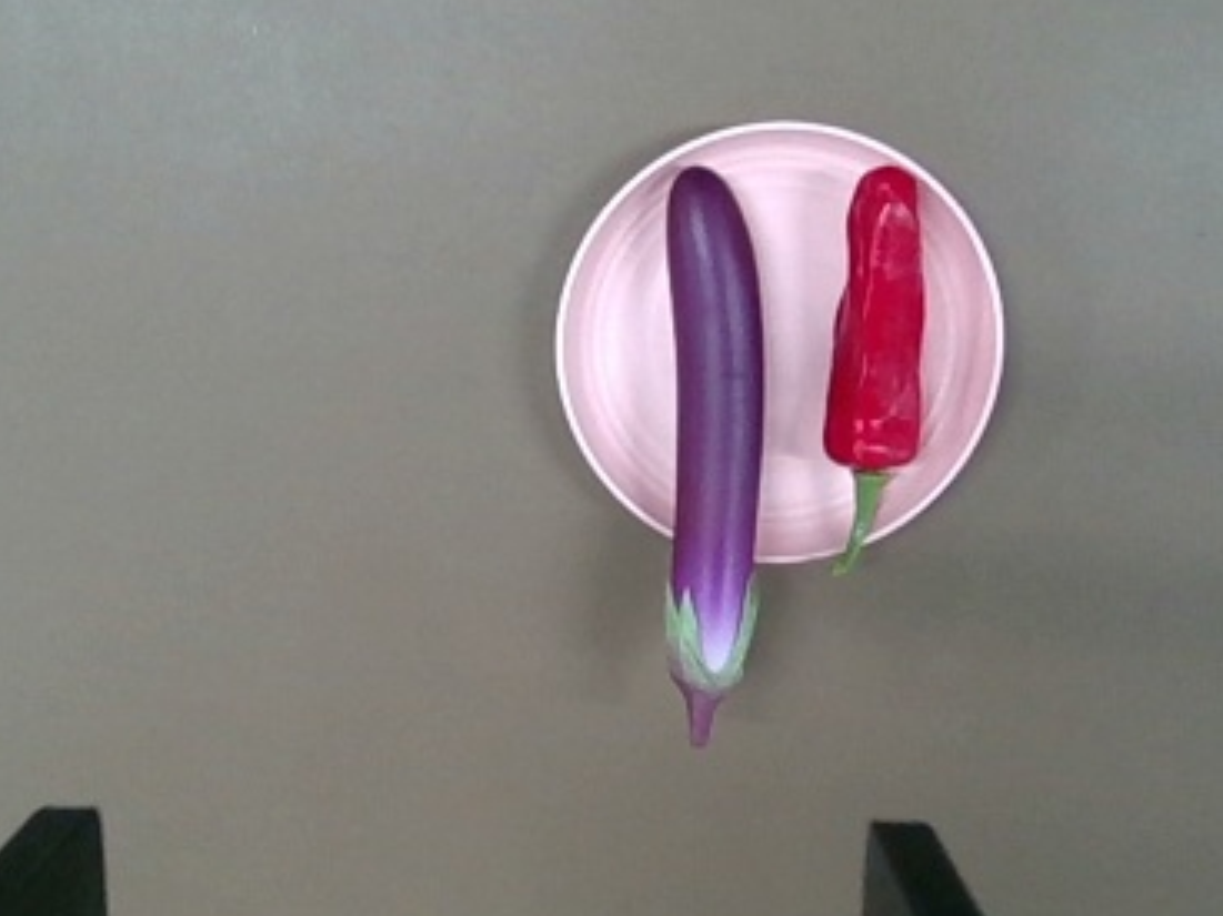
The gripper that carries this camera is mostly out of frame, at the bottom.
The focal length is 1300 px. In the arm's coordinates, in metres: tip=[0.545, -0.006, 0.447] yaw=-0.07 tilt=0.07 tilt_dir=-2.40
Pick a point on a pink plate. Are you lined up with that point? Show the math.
Pink plate: pixel (624, 344)
Where the gripper would land: (589, 414)
Error right in the picture ≈ 0.017 m
Error up in the picture ≈ 0.030 m
Picture right, in the arm's axes = (cos(yaw), sin(yaw)) = (cos(-0.07), sin(-0.07)) = (0.998, -0.070)
Picture up, in the arm's axes = (-sin(yaw), cos(yaw)) = (0.070, 0.998)
Move = error right × picture right + error up × picture up = 0.017 × (0.998, -0.070) + 0.030 × (0.070, 0.998) = (0.019, 0.029) m
Goal = tip + move = (0.545, -0.006) + (0.019, 0.029) = (0.564, 0.023) m
Length of the move = √(0.019² + 0.029²) = 0.035 m
Lined up (within 0.02 m)? 0.035 ≥ 0.02, so no
